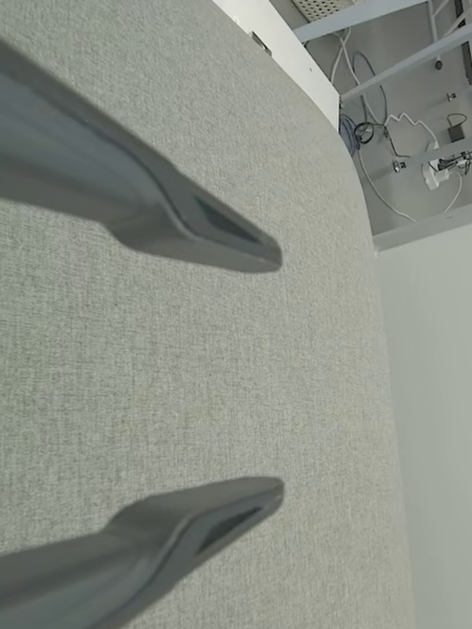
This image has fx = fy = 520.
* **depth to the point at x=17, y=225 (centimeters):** 22.5
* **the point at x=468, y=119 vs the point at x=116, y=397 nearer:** point at x=116, y=397
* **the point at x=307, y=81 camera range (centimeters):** 90.7
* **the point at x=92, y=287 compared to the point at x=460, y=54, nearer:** point at x=92, y=287
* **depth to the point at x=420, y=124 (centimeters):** 199.2
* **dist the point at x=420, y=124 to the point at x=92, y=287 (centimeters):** 205.7
